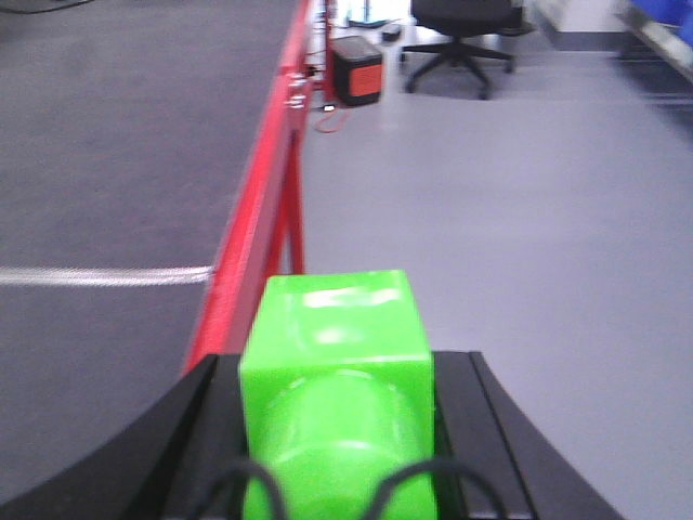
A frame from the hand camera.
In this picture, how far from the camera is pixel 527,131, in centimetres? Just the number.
235.1
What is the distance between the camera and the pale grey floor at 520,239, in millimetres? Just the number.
1829
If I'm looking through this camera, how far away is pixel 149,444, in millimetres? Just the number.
84
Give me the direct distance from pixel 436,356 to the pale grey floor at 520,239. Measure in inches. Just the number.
72.1
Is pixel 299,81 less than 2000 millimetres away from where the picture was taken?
yes
